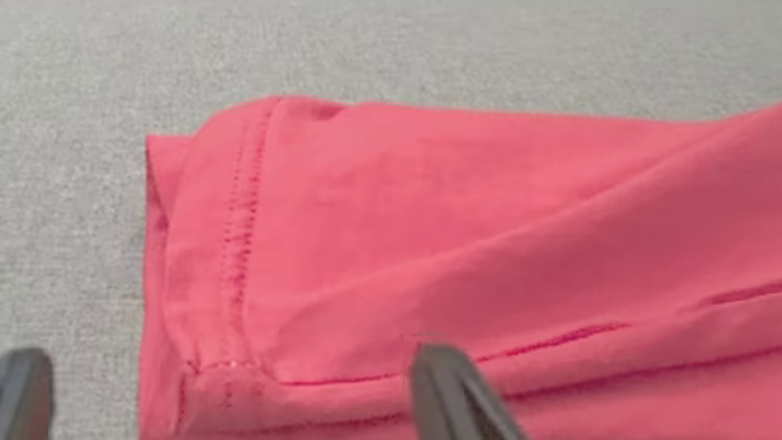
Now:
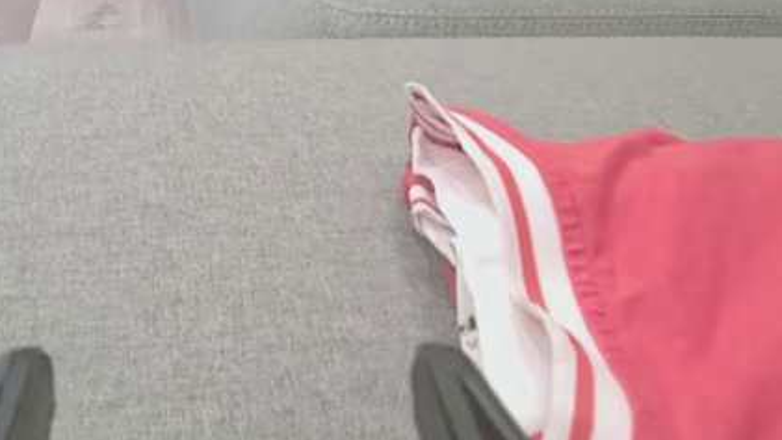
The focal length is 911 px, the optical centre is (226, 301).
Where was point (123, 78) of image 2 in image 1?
[250, 20]
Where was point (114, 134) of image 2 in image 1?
[246, 69]
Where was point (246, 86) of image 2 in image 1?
[371, 28]
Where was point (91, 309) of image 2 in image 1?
hidden
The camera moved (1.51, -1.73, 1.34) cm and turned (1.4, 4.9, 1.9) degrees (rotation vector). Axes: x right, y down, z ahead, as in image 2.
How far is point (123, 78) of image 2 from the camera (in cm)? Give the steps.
Same point in image 1: (250, 20)
Lens distortion: small
Without the rotation = (250, 20) rotated by (-1.4, -4.9, -1.9) degrees = (163, 44)
Parallax in x = 163 - 123 = 40 px
Pixels from centre = 163 - 226 = -63 px
Depth = (focal length * move right - pixels from centre * move ahead) / parallax = (911 * 1.51 - (-63) * 1.34) / 40 = (1375.61 - (-84.42)) / 40 = 1460.03 / 40 = 36.5 cm
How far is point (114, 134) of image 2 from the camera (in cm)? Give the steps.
Same point in image 1: (246, 69)
Lens distortion: small
Without the rotation = (246, 69) rotated by (-1.4, -4.9, -1.9) degrees = (161, 93)
Parallax in x = 161 - 114 = 47 px
Pixels from centre = 161 - 226 = -65 px
Depth = (focal length * move right - pixels from centre * move ahead) / parallax = (911 * 1.51 - (-65) * 1.34) / 47 = (1375.61 - (-87.1)) / 47 = 1462.71 / 47 = 31.1 cm
